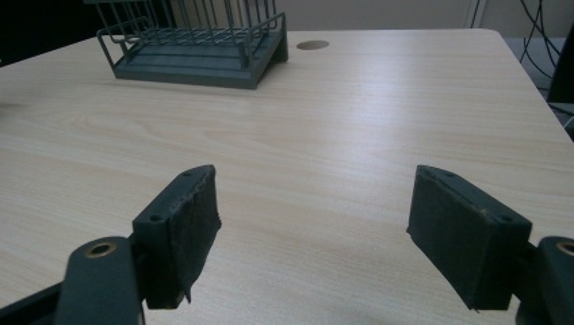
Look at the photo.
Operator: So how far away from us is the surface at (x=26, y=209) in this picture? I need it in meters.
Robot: approx. 0.220 metres
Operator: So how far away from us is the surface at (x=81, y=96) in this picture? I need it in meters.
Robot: approx. 0.397 metres
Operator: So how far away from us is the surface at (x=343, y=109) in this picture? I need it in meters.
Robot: approx. 0.309 metres
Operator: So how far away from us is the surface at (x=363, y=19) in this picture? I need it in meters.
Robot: approx. 1.819 metres
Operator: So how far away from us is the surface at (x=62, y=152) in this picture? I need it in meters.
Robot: approx. 0.283 metres
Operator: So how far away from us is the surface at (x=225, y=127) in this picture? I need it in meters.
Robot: approx. 0.297 metres
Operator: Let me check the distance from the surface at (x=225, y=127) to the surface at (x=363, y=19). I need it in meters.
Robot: approx. 1.831 metres
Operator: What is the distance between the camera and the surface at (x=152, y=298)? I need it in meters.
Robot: approx. 0.070 metres
